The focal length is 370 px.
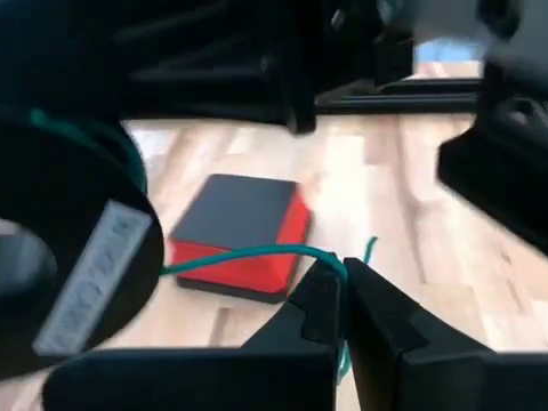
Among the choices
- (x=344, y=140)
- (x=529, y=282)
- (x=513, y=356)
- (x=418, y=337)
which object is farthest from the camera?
(x=344, y=140)

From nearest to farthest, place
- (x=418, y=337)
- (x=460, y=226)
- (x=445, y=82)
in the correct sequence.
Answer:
(x=418, y=337) < (x=460, y=226) < (x=445, y=82)

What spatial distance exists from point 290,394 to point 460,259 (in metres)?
0.339

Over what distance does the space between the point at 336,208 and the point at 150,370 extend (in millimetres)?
371

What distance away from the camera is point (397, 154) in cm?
45.4

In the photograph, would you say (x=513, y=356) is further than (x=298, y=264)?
No

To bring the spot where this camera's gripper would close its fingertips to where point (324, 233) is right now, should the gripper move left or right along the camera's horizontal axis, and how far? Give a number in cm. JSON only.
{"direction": "right", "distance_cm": 3.2}

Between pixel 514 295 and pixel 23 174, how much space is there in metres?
0.341

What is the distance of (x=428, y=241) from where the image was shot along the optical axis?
348 millimetres

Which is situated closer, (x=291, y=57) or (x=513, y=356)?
(x=513, y=356)

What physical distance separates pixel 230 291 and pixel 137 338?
0.273 ft

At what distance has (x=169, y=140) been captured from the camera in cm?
54.5

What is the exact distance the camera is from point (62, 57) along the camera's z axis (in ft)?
0.270

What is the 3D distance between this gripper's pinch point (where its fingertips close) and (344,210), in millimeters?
293

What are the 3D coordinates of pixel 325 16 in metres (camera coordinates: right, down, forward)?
(0.011, -0.039, 0.075)

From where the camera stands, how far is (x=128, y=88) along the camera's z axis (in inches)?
3.43

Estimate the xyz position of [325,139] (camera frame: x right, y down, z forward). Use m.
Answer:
(0.071, -0.089, 0.498)

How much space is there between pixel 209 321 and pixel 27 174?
257 mm

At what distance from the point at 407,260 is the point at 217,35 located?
297mm

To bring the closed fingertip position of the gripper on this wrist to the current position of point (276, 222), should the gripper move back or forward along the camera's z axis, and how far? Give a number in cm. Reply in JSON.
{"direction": "forward", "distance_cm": 21.1}

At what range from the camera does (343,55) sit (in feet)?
0.274

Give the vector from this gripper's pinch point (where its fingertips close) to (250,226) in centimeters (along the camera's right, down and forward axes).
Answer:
(-3.9, -0.1, 21.1)

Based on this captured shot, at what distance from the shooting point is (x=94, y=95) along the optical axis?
0.087 m

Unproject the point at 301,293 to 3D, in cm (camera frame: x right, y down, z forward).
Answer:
(0.6, 1.9, 7.8)

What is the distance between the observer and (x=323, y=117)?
54.4 centimetres

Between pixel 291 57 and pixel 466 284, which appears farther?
pixel 466 284

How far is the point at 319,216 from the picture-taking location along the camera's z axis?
393 mm
